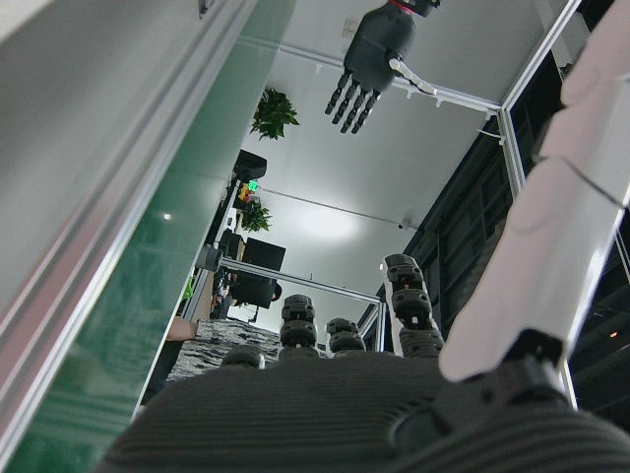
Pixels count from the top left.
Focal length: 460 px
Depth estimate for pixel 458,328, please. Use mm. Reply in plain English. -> About 99 mm from the camera.
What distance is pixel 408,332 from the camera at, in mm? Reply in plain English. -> Around 199 mm.
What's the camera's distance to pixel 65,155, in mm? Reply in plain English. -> 625 mm, roughly.
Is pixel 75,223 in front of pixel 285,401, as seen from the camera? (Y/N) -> N
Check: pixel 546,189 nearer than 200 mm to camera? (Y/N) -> Y
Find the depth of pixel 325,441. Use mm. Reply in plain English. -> 85 mm or so.
